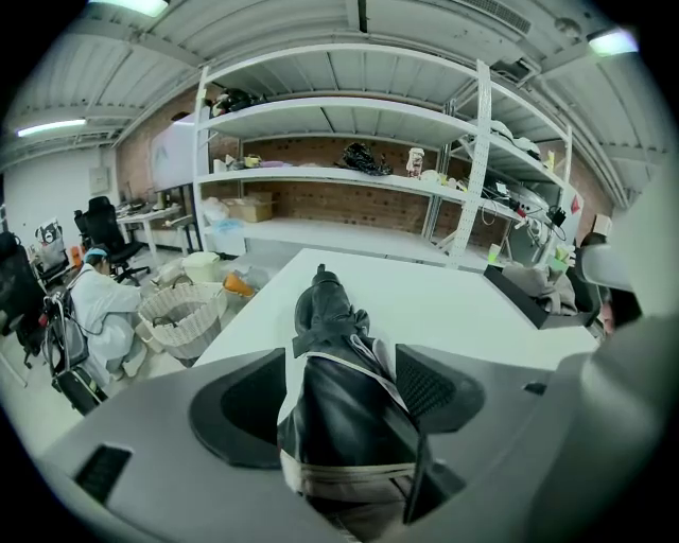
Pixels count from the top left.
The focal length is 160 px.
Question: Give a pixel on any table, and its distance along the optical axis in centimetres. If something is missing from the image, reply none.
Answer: (456, 309), 23.3 centimeters

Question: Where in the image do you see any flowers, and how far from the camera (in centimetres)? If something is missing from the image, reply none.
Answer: none

